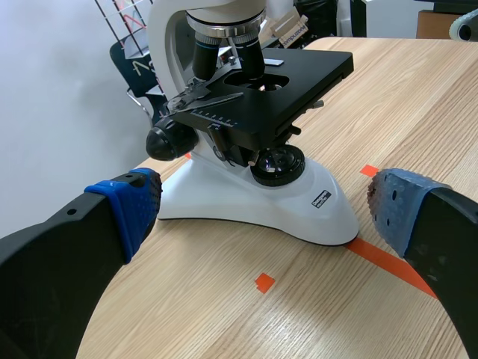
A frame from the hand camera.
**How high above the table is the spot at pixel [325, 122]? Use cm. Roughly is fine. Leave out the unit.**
0

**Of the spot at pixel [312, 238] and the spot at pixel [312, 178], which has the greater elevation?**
spot at pixel [312, 178]

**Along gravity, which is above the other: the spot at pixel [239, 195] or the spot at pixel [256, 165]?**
spot at pixel [256, 165]

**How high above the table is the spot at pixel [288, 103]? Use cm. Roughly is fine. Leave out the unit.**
18

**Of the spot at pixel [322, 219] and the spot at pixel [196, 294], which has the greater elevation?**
spot at pixel [322, 219]

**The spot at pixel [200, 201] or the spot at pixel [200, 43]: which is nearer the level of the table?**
spot at pixel [200, 201]

